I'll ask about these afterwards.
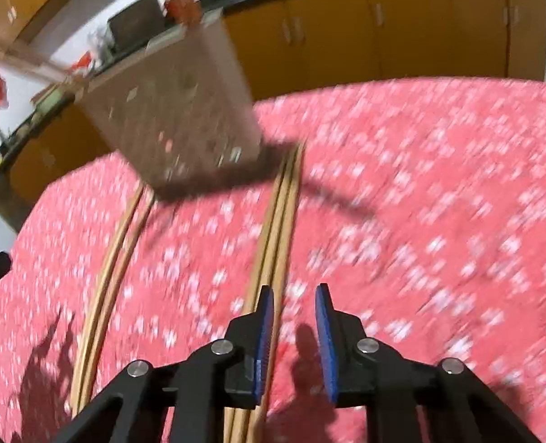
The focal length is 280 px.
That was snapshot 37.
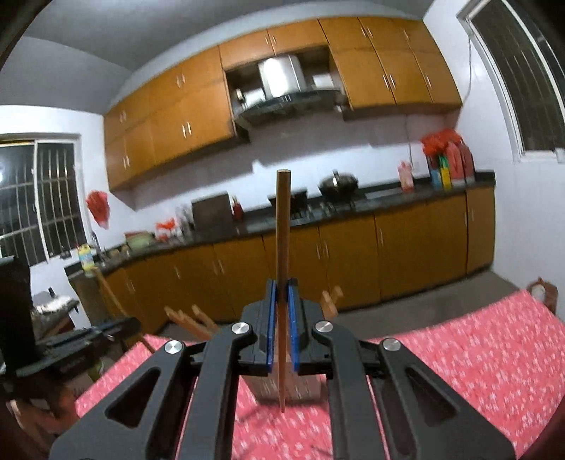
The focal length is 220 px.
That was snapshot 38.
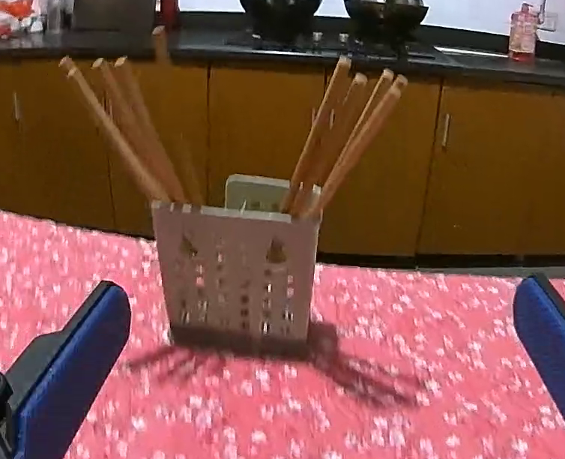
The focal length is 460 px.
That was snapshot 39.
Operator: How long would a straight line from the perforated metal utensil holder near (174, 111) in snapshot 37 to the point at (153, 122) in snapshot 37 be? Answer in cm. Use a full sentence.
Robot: The Euclidean distance from the perforated metal utensil holder near (174, 111) in snapshot 37 to the point at (153, 122) in snapshot 37 measures 2.2 cm.
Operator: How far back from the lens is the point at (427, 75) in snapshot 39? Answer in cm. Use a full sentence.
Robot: The camera is separated from the point at (427, 75) in snapshot 39 by 138.1 cm.
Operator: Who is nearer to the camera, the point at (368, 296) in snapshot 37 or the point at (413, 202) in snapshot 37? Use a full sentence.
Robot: Of the point at (368, 296) in snapshot 37 and the point at (413, 202) in snapshot 37, nearest the camera position is the point at (368, 296) in snapshot 37.
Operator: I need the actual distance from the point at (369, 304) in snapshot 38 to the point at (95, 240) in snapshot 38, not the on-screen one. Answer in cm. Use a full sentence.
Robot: Between the point at (369, 304) in snapshot 38 and the point at (95, 240) in snapshot 38, the distance is 251.6 cm.
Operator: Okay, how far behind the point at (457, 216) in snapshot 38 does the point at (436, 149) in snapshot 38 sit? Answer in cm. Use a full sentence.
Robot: Measured from the camera, the point at (436, 149) in snapshot 38 sits behind the point at (457, 216) in snapshot 38 by 25.4 cm.
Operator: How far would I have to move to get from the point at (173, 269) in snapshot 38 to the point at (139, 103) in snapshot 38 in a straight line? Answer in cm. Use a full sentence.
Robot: A straight line from the point at (173, 269) in snapshot 38 to the point at (139, 103) in snapshot 38 would be 171.6 cm long.
